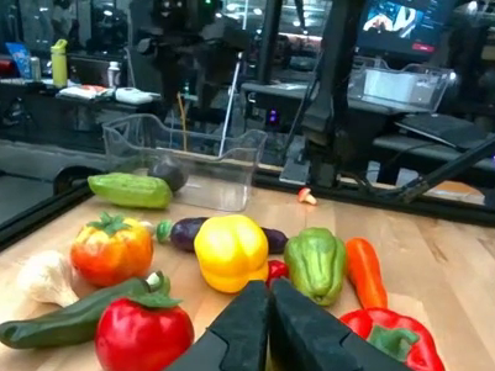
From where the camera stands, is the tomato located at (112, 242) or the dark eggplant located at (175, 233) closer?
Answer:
tomato
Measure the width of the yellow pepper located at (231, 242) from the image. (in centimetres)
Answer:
7.3
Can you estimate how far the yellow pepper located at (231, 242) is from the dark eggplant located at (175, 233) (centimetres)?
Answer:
11.1
